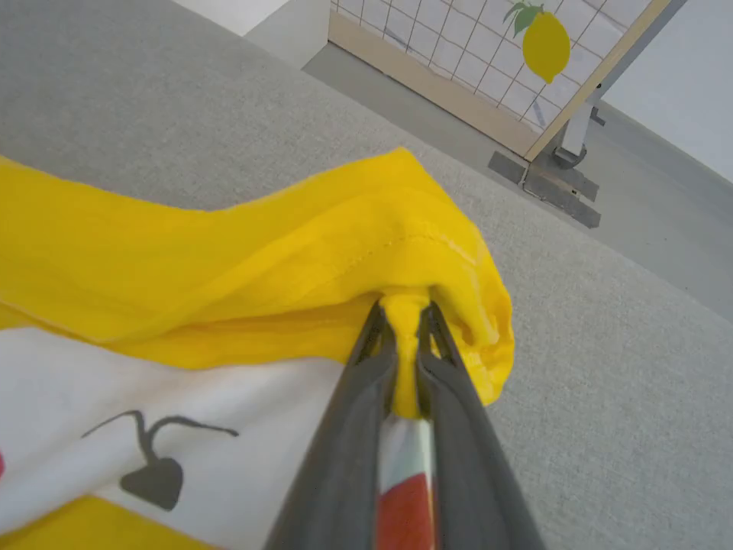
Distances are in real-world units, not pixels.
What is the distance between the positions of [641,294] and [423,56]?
1.974ft

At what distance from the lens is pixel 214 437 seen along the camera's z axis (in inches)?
4.85

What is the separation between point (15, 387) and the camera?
12.5cm

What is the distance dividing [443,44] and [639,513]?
0.687 metres

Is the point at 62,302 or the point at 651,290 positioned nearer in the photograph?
the point at 62,302

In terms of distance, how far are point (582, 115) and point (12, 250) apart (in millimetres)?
846

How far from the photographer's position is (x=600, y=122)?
76.3cm

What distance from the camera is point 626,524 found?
0.162 m

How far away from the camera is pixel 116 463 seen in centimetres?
12.3

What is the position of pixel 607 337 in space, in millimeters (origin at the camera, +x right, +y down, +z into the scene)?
(137, 36, 203)

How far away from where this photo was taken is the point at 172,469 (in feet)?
0.399

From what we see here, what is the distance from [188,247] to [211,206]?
4.4 centimetres

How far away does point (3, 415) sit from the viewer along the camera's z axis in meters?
0.122

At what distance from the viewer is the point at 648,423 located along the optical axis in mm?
187

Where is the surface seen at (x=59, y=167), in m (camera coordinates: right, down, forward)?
(-0.136, -0.048, 0.171)

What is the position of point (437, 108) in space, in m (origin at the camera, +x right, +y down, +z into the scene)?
(0.143, -0.335, 0.740)

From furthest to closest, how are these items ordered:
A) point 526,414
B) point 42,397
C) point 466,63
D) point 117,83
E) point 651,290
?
1. point 466,63
2. point 651,290
3. point 117,83
4. point 526,414
5. point 42,397

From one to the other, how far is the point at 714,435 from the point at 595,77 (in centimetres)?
54.9

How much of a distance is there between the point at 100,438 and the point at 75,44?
204mm

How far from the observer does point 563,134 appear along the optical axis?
684 millimetres

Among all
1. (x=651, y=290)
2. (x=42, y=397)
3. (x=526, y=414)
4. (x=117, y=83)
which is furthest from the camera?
(x=651, y=290)

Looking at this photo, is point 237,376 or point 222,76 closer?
point 237,376
